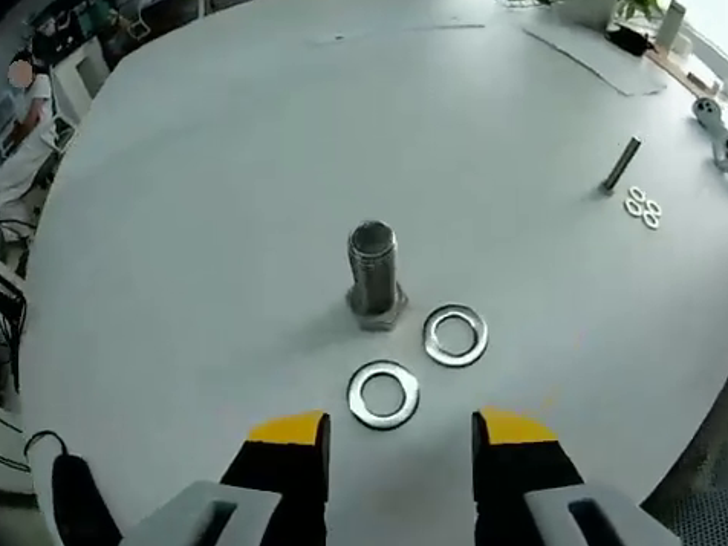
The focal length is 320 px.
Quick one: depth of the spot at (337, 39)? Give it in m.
0.380 m
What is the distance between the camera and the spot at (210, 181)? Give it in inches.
9.6 in
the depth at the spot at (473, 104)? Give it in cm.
27.3 cm
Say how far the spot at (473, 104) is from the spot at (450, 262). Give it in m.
0.187 m
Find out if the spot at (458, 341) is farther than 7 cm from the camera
yes
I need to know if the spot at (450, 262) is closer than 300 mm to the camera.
yes
